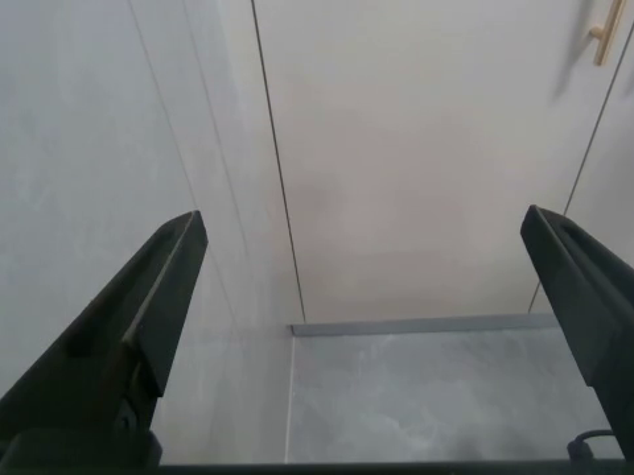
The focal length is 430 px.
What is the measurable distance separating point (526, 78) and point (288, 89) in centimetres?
25.8

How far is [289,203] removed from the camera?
1.885 feet

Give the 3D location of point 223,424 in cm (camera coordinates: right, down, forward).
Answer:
(-8.6, 17.4, 40.1)

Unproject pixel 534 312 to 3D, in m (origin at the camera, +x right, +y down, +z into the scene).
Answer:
(0.383, 0.131, 0.740)

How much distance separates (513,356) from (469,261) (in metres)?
0.264

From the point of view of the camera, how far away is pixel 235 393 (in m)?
0.442

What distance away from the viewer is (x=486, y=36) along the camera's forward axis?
0.431 m

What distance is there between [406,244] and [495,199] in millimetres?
138

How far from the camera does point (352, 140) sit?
50.7 cm

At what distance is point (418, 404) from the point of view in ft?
2.426

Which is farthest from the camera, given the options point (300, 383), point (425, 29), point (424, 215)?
point (300, 383)

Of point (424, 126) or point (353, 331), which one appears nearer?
point (424, 126)

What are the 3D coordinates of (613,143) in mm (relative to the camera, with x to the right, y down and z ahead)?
(377, -120, 529)

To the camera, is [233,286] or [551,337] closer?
[233,286]

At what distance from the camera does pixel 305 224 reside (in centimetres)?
59.7

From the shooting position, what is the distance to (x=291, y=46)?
438 mm

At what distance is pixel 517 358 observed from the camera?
0.785m

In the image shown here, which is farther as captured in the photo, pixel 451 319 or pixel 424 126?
pixel 451 319

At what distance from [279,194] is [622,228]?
0.518 meters

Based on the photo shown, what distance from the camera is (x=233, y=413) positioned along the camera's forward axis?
430 millimetres

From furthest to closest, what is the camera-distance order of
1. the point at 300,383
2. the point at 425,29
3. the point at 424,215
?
the point at 300,383 → the point at 424,215 → the point at 425,29

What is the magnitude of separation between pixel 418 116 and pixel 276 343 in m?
0.388

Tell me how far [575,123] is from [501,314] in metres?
0.378
